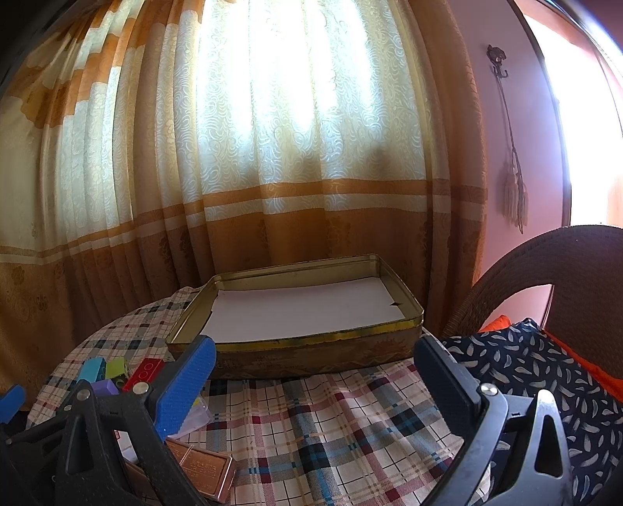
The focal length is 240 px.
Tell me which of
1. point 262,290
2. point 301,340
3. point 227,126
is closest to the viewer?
point 301,340

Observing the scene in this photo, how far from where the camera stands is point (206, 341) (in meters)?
0.097

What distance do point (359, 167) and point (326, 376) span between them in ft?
1.427

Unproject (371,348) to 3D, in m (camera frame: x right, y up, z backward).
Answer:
(0.057, -0.079, -0.224)

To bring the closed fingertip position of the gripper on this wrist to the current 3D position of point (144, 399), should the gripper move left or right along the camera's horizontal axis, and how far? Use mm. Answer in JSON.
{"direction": "left", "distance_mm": 57}

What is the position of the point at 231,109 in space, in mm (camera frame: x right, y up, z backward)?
(-201, 384, -461)

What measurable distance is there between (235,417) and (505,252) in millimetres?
741

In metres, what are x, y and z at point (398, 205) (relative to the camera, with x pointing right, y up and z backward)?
(0.190, 0.142, -0.506)

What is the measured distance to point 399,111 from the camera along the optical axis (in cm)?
39.5

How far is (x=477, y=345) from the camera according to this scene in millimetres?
307

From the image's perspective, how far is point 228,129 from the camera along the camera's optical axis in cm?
48.1

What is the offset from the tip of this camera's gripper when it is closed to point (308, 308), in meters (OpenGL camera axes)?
(-0.009, -0.022, -0.219)

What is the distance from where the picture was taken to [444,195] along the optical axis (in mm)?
393

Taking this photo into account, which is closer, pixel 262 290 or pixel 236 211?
pixel 262 290

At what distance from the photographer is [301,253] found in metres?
0.555

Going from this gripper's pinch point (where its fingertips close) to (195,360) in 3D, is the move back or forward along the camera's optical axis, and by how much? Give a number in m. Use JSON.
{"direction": "back", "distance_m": 0.044}

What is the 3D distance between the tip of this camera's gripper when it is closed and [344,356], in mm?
113

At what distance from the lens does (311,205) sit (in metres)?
0.548

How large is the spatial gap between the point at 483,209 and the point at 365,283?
28.5cm

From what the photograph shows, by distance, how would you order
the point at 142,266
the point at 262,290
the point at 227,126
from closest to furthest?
1. the point at 262,290
2. the point at 227,126
3. the point at 142,266

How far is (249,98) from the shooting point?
456 mm

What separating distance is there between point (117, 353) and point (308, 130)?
58.5 centimetres

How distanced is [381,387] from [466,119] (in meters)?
0.479

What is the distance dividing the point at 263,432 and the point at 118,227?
811 mm

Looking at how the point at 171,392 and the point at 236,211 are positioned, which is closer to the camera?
the point at 171,392

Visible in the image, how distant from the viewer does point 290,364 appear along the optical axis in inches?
8.91

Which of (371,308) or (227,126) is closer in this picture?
(371,308)
